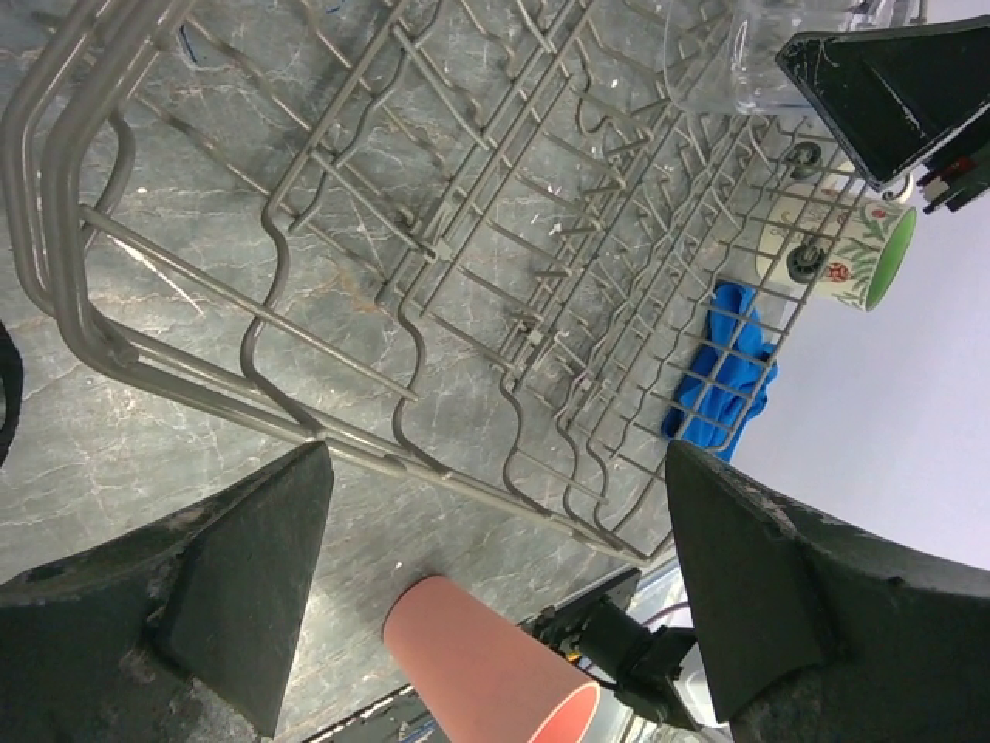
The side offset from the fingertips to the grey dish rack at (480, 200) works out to 0.009 m to the left.
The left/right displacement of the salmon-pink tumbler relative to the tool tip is 0.004 m to the left.
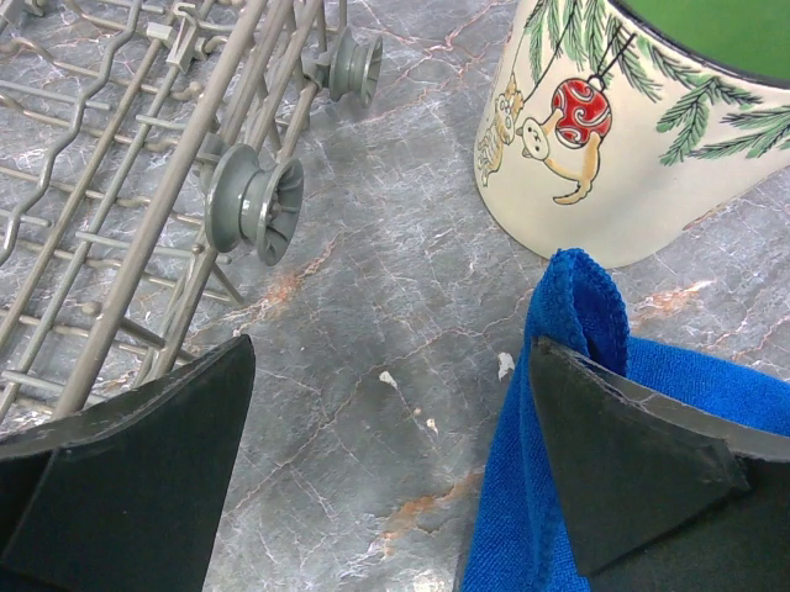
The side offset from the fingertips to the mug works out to 0.065 m to the right.
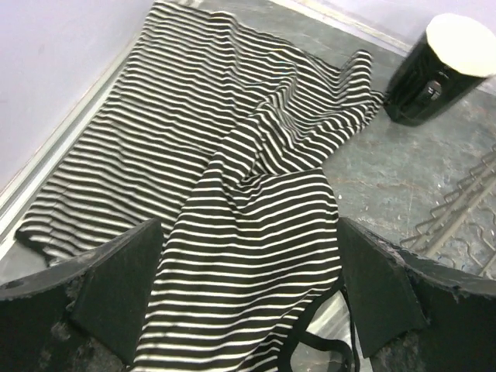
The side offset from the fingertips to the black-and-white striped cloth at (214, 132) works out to 0.040 m to the left.
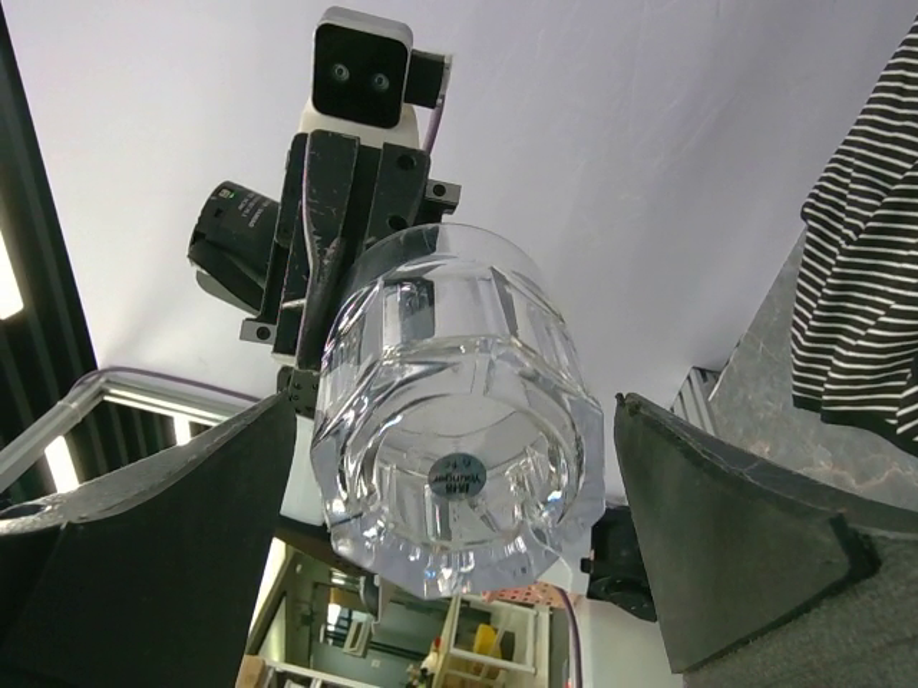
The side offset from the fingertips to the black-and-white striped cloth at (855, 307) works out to 0.302 m to the right.
